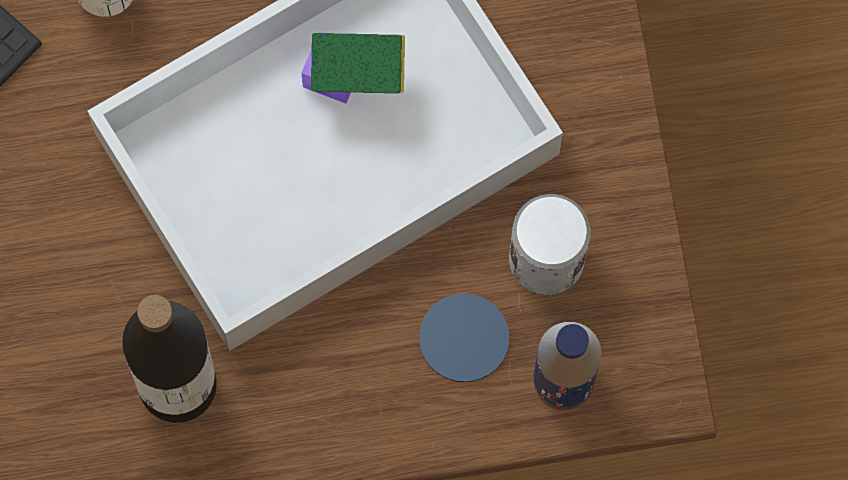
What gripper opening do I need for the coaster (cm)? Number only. 9
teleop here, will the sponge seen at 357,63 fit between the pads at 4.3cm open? No
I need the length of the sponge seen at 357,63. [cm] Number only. 9
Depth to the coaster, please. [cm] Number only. 312
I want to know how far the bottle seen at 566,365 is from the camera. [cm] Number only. 297
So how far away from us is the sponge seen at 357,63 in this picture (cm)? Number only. 310
